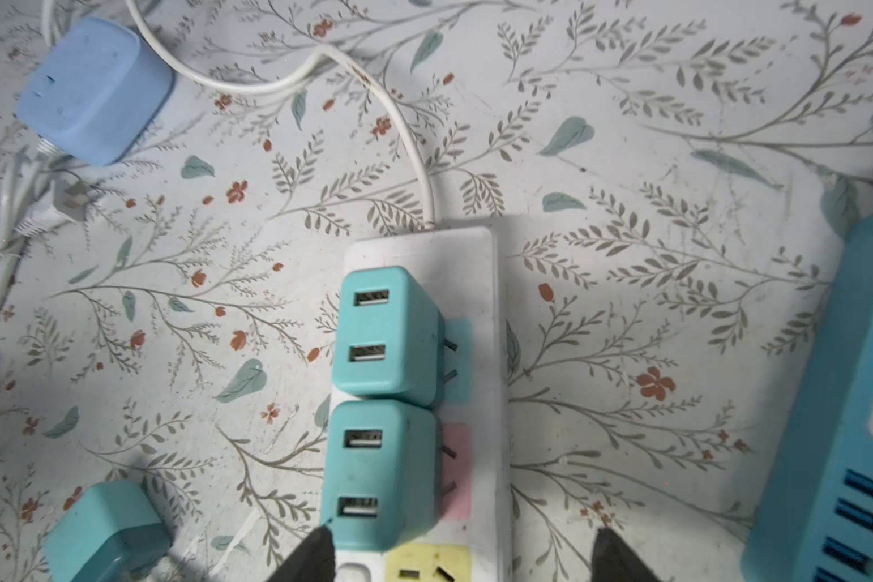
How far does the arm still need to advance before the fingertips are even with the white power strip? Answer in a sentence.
In the gripper's forward direction, the gap from the tips to the white power strip measures 10.9 centimeters.
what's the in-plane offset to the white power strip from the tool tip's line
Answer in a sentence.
To aim the arm at the white power strip, jog it 0.3 centimeters to the left and 3.5 centimeters up.
